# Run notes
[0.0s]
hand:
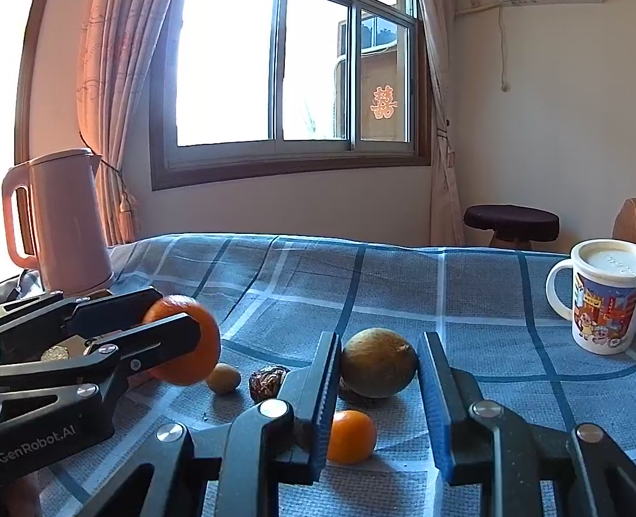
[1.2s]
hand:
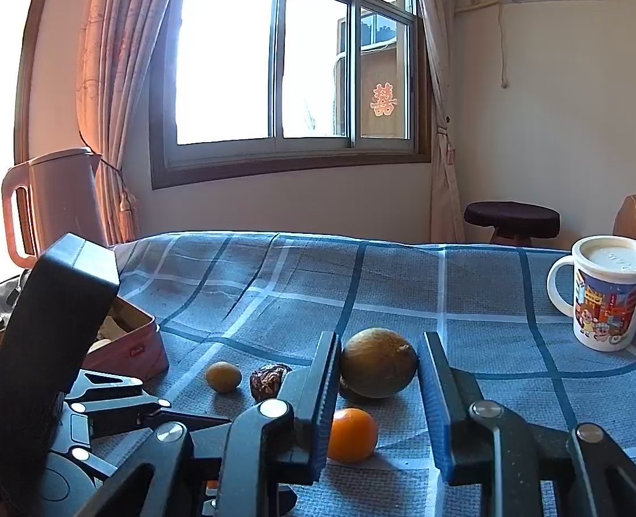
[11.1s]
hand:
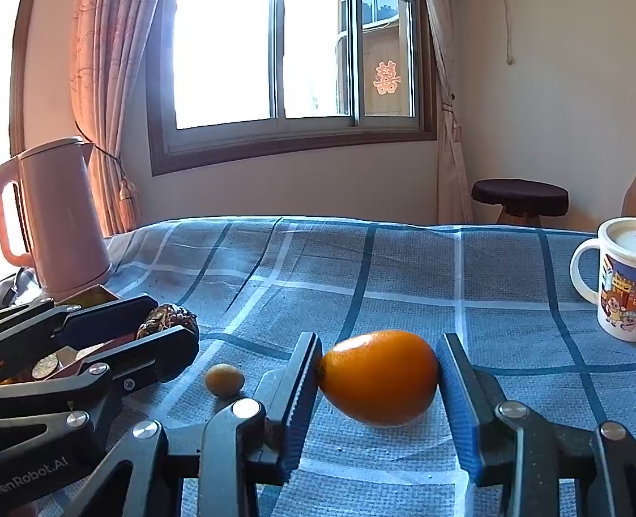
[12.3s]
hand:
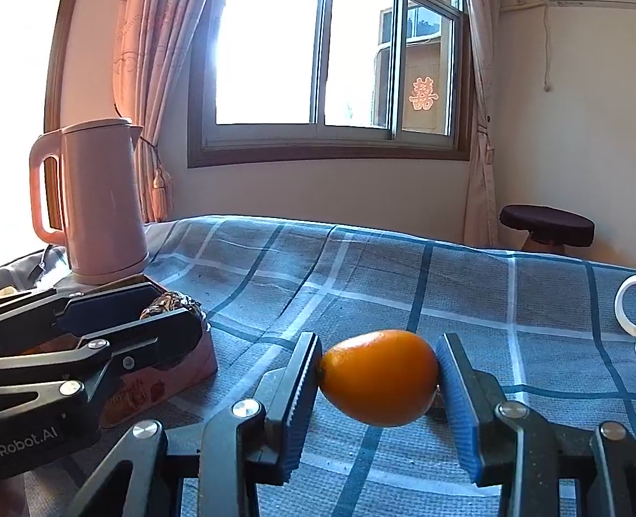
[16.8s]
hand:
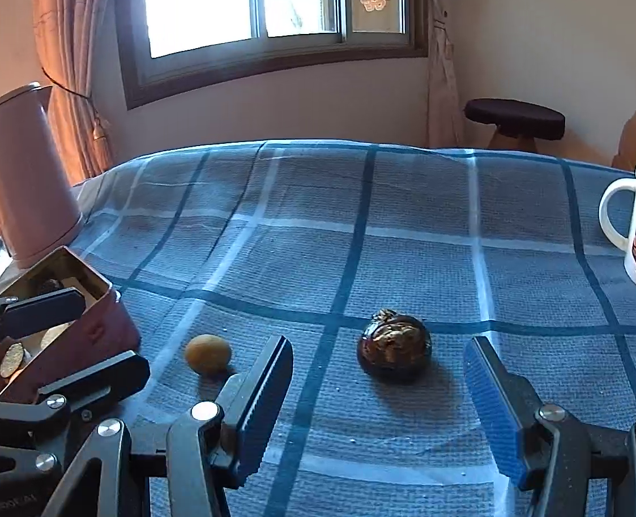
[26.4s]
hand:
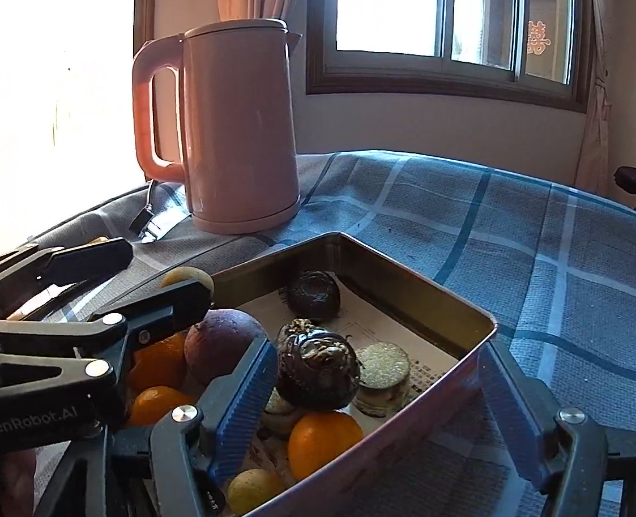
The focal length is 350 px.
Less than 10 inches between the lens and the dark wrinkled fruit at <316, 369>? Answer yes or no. yes
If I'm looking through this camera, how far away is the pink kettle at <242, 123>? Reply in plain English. Close to 13 inches.
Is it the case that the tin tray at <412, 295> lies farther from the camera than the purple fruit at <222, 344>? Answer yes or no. yes
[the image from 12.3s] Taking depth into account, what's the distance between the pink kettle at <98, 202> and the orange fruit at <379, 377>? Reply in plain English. About 19 inches, straight-line.
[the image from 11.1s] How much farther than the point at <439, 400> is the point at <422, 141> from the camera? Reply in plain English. Something like 75 inches.
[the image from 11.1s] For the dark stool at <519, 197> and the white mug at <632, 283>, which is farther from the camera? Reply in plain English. The dark stool is deeper.
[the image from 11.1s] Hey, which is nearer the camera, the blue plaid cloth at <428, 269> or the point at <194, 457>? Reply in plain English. That would be the point at <194, 457>.
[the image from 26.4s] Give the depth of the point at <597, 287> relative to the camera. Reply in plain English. 9 inches.
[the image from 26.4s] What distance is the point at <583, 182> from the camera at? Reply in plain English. Somewhere near 69 inches.
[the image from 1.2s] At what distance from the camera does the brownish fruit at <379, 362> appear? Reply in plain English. It's roughly 4 inches from the lens.
